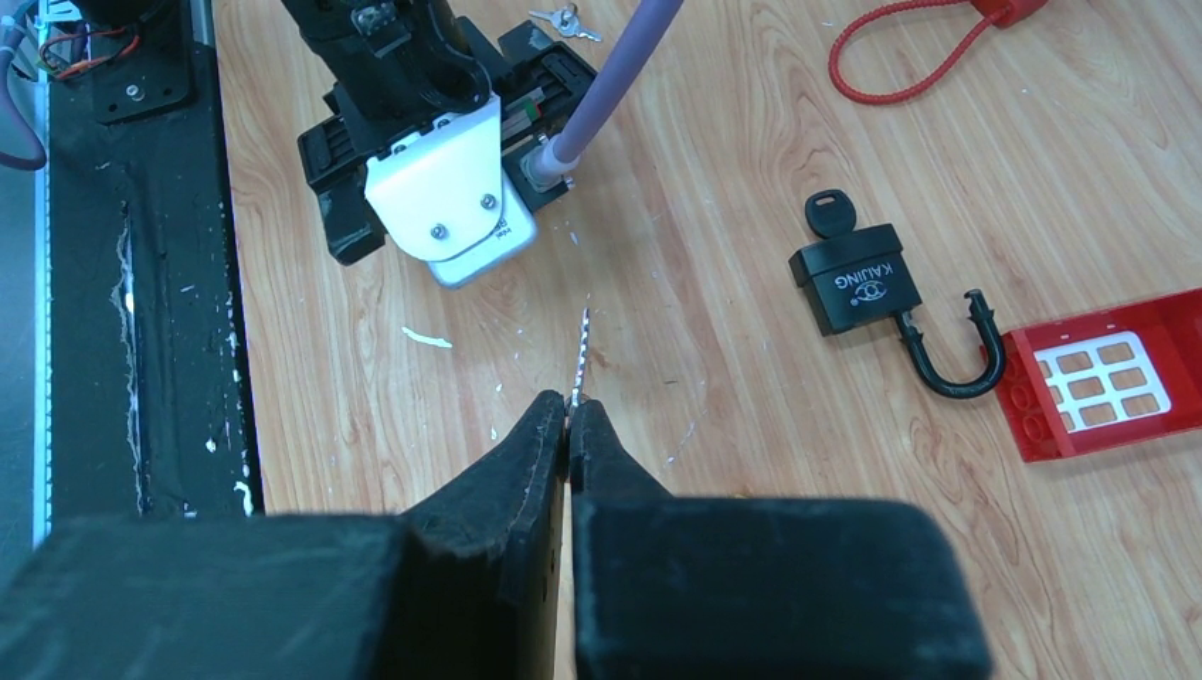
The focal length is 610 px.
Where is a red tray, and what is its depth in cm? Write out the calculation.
Pixel: (1099, 390)
Endpoints: (1093, 314), (1122, 445)
Size in pixels = √((1122 - 1093)² + (445 - 314)²) = 134 px
Actual size ≈ 6.7 cm
Distance = focal length · actual size / size in pixels = 610 · 6.7 / 134 = 30.5 cm
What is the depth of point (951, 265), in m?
0.34
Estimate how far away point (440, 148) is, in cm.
20.6
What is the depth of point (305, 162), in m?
0.29
